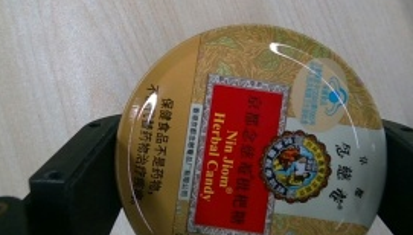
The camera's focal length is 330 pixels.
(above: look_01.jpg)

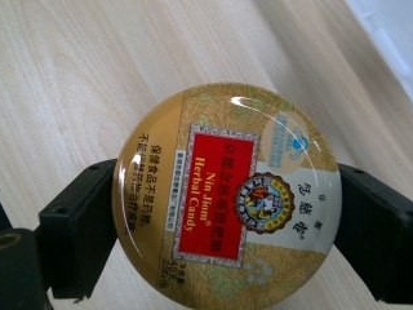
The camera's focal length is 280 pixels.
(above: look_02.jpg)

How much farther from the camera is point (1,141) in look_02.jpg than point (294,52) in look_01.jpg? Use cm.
8.4 centimetres
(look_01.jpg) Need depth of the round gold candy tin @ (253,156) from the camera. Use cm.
7.3 centimetres
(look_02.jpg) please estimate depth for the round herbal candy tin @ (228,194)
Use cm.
7.3 centimetres
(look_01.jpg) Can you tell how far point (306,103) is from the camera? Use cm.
7.2 centimetres
